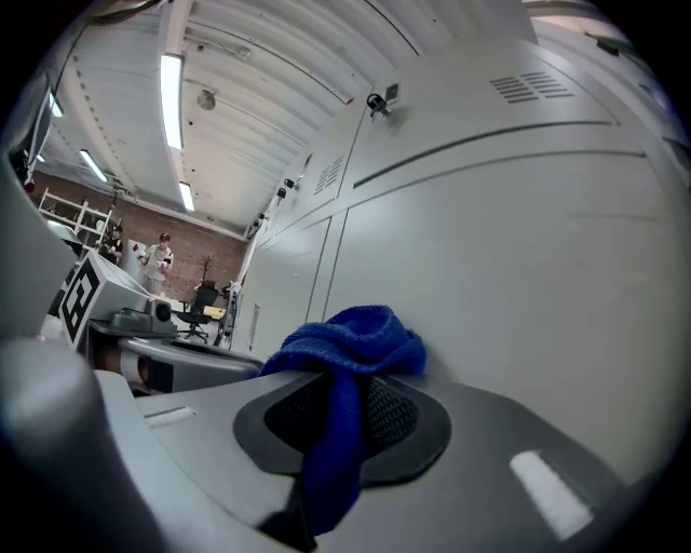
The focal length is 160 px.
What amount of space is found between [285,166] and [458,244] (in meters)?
2.563

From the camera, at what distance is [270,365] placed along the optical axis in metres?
0.091

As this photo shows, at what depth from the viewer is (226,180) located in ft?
7.367

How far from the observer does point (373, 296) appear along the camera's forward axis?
119mm

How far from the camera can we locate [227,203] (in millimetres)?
2998

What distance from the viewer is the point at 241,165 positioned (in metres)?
1.901

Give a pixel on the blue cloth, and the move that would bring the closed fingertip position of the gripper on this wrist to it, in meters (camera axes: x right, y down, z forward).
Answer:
(347, 367), offset (0.008, -0.004, -0.022)

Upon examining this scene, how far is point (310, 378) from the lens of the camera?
77mm

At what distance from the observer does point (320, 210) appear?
23.0 centimetres

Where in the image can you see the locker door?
(507, 270)

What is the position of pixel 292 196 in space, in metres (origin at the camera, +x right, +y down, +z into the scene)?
(-0.141, -0.223, 0.395)

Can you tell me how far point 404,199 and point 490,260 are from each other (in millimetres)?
81

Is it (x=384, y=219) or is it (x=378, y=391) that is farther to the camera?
(x=384, y=219)

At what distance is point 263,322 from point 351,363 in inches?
10.26

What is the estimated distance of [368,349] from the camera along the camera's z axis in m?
0.085

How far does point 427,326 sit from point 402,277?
0.118ft

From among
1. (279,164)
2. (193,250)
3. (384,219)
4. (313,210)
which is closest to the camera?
(384,219)

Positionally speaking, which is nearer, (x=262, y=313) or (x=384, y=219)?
(x=384, y=219)

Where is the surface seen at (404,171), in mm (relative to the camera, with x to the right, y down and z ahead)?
(54, -98, 126)
